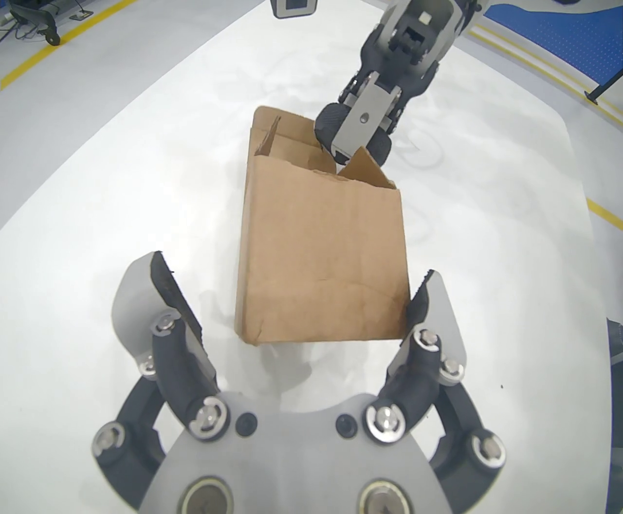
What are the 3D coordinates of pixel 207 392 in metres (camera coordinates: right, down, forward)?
(-0.026, 0.038, 0.066)

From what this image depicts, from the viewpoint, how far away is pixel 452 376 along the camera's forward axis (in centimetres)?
7.6

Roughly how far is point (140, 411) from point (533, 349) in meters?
0.307

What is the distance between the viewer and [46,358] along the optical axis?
0.136 metres

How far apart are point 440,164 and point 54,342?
0.396m

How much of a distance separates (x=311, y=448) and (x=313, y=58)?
0.409m

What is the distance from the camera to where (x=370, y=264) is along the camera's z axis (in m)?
0.104

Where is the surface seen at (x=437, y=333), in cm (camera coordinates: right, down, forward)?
(5.4, 2.8, 8.7)

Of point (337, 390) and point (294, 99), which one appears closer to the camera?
point (337, 390)

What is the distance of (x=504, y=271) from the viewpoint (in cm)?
23.2

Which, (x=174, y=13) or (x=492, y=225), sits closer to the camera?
(x=492, y=225)

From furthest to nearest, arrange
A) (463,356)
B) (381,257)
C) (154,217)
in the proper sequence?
(154,217) > (381,257) > (463,356)

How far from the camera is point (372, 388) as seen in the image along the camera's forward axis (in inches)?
6.61

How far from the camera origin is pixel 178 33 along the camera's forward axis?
49.86 inches

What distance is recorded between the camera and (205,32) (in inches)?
51.30

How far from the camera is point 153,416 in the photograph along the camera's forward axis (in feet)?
0.248

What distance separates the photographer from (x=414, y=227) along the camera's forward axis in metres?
0.231

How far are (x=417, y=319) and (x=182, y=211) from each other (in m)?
0.187

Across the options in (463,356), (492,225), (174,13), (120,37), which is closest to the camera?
(463,356)

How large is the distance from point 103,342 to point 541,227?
0.459 metres

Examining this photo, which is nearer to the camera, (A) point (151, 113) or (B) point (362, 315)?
(B) point (362, 315)

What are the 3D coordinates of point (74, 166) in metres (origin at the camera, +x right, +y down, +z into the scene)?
(-0.196, -0.083, 0.191)

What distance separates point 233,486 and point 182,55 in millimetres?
1744
